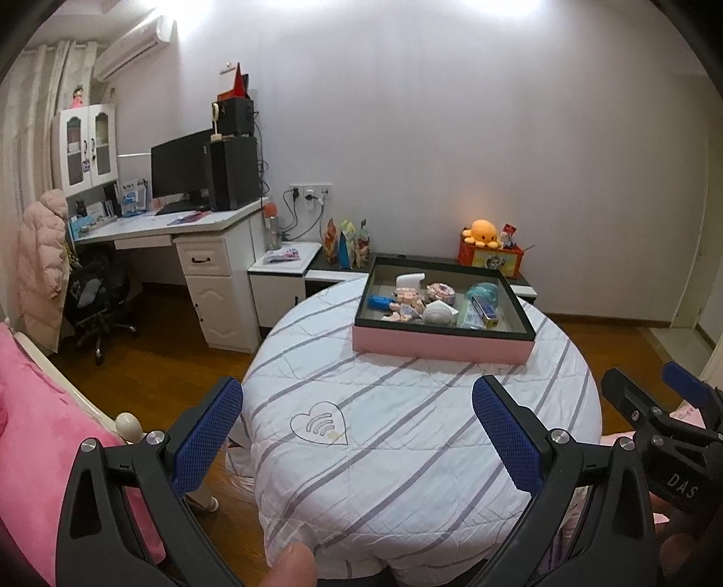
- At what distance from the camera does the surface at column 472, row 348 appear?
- 374 mm
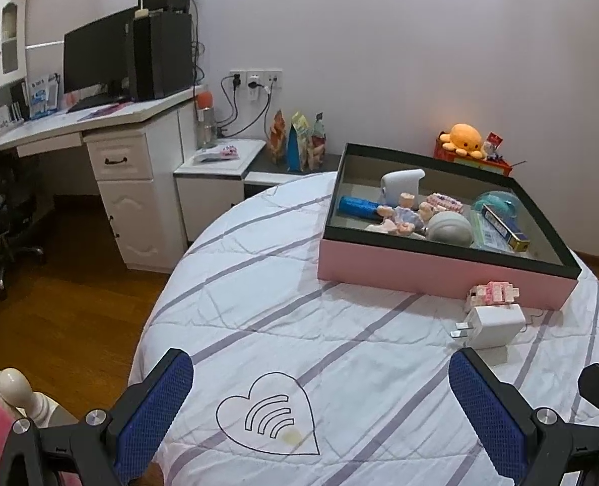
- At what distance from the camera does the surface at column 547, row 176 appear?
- 1245 mm
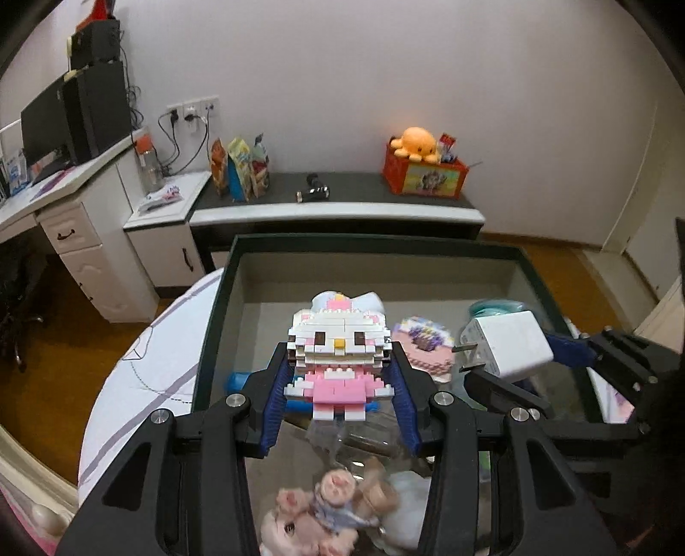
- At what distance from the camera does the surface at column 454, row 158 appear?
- 1006 mm
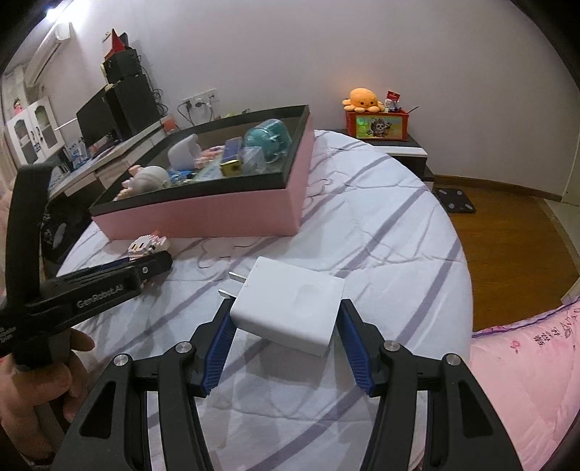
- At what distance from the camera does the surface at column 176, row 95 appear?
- 1047 mm
